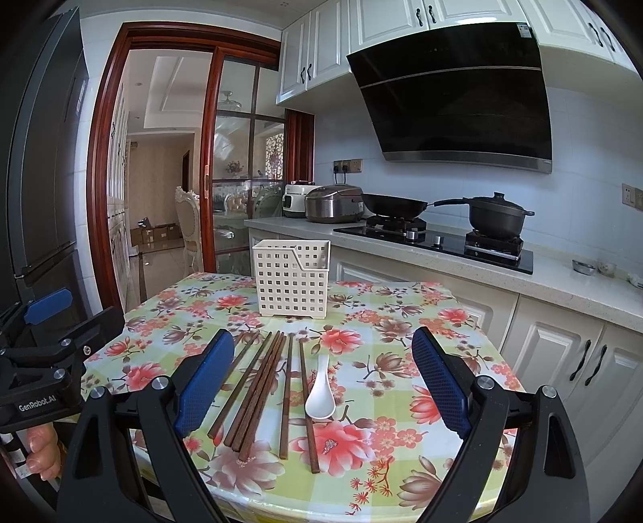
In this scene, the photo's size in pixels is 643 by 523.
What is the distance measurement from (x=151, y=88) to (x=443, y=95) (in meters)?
3.46

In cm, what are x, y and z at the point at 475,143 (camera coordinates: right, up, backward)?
(66.4, 53.4, -84.0)

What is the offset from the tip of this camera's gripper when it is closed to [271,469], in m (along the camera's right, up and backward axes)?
(-0.052, -0.167, -0.054)

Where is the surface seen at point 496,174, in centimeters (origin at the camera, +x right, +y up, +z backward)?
(81.7, 43.3, -90.6)

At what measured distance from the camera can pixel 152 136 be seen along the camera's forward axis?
3.75 m

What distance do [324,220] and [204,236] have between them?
2.677 ft

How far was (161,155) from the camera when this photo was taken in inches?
175.35

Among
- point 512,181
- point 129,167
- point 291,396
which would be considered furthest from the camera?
point 129,167

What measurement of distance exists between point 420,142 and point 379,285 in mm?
808

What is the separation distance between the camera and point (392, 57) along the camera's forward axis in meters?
0.79

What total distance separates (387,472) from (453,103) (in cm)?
118.5

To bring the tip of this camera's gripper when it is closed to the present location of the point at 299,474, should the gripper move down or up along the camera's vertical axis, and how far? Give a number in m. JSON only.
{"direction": "down", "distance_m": 0.169}

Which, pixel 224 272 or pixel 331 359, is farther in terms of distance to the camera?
pixel 224 272

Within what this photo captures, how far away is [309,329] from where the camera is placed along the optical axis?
45.9 centimetres

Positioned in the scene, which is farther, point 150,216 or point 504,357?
point 150,216

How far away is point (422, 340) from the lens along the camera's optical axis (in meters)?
0.10

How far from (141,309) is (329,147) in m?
1.62

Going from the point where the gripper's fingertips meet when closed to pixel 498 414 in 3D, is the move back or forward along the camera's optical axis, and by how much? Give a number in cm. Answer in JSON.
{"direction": "back", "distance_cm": 7.6}

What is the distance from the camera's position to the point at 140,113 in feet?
8.41

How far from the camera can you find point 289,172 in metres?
1.82

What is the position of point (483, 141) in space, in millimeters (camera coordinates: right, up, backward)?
(688, 533, -805)

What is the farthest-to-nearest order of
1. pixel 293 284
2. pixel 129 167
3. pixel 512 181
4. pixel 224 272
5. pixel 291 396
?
1. pixel 129 167
2. pixel 224 272
3. pixel 512 181
4. pixel 293 284
5. pixel 291 396

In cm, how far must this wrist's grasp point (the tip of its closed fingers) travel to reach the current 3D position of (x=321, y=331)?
33.5

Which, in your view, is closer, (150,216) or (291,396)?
(291,396)

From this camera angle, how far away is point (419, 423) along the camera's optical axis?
0.787 ft

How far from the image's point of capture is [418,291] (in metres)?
0.65

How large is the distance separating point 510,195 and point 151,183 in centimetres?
624.6
